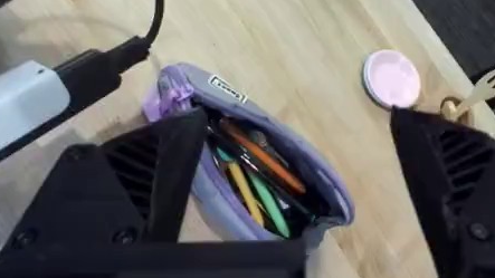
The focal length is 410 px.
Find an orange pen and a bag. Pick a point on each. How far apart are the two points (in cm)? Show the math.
Orange pen: at (268, 161), depth: about 39.7 cm
Bag: at (189, 87), depth: about 33.0 cm
Difference across the image: about 9.3 cm
Depth difference = 39.7 - 33.0 = 6.7 cm
Total distance = sqrt(difference across the image^2 + depth difference^2) = sqrt(9.3^2 + 6.7^2) = 11.5 cm
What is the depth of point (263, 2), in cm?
50.2
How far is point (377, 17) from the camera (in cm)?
56.7
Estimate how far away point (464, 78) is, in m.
0.591
